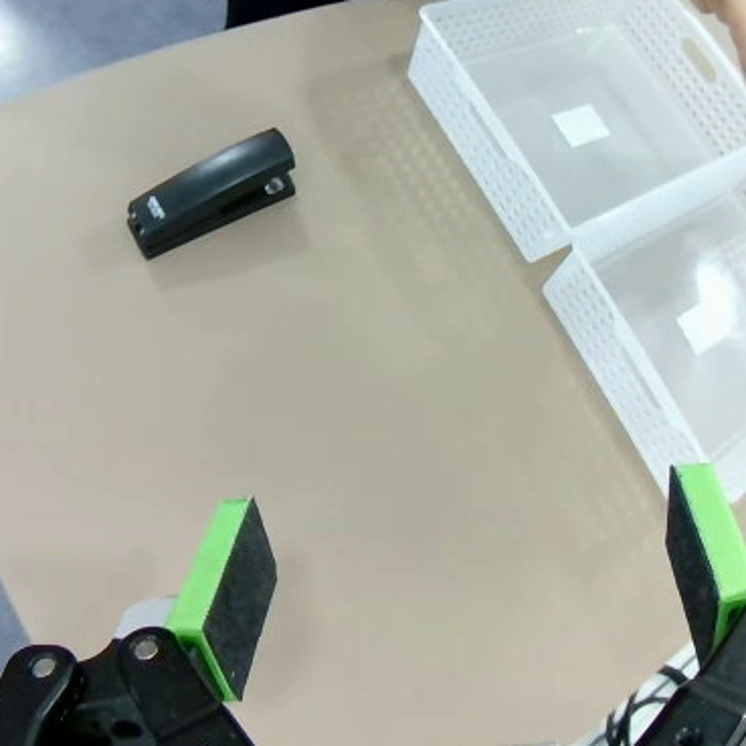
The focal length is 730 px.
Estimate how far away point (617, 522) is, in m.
0.503
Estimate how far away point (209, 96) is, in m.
0.540
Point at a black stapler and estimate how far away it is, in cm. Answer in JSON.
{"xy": [241, 178], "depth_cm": 46.7}
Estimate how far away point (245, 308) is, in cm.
48.5
